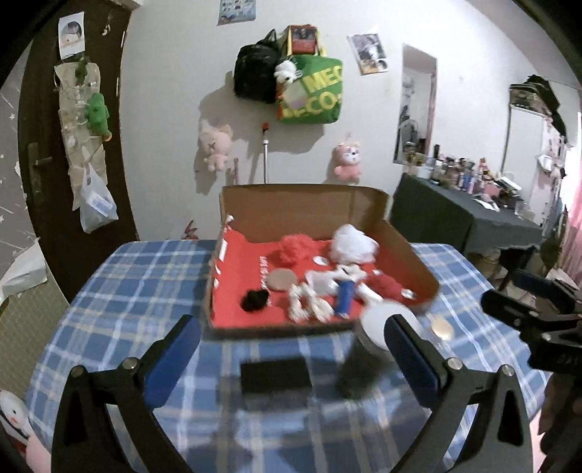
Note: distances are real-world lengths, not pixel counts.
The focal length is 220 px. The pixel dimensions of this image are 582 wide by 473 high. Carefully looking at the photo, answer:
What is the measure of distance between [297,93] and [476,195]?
53.06 inches

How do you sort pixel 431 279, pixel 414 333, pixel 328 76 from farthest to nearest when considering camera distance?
pixel 328 76, pixel 431 279, pixel 414 333

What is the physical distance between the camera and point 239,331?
278mm

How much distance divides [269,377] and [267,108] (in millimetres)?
1259

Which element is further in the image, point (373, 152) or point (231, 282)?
point (373, 152)

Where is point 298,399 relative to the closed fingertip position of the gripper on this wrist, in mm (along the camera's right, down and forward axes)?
(7, 117, 65)

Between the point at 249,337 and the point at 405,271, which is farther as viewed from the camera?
the point at 405,271

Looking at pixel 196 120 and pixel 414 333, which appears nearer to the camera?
pixel 414 333

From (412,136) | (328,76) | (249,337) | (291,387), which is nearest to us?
(291,387)

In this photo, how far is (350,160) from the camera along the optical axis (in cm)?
115.7

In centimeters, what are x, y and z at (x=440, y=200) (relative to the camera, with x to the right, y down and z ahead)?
(79.2, -27.8, 97.3)

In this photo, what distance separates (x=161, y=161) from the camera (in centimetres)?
112.5

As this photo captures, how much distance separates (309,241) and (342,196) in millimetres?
133

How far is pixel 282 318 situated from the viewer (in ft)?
1.089

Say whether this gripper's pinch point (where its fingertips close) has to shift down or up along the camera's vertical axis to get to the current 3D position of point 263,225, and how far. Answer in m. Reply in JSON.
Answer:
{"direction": "up", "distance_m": 0.096}

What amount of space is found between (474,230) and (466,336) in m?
0.767

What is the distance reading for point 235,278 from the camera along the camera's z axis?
14.97 inches

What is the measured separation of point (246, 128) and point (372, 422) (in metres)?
1.320

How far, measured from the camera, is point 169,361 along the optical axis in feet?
0.238

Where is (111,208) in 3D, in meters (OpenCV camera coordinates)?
(-0.869, -0.212, 0.799)

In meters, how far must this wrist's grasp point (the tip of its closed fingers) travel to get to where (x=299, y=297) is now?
0.216

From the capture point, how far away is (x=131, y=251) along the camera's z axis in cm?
46.1

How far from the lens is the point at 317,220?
1.645 feet

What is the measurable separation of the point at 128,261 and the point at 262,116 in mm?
1033

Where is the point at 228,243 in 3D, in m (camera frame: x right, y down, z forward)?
(-0.126, -0.018, 0.435)

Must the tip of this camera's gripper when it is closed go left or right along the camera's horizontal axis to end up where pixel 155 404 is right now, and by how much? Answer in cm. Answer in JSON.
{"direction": "left", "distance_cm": 5.0}

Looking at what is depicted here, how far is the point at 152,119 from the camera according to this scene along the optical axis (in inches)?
38.04
